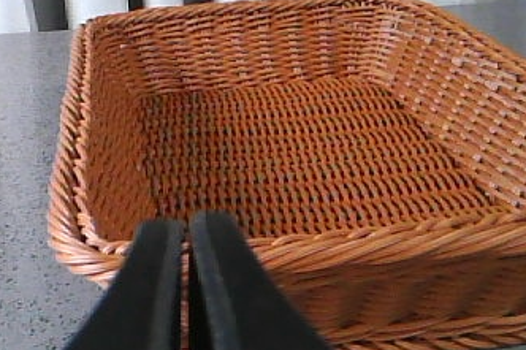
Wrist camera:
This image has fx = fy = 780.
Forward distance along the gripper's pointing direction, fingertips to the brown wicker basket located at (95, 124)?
24.4 centimetres
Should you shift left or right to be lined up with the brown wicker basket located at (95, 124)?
left
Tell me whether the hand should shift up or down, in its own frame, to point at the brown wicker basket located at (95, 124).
down
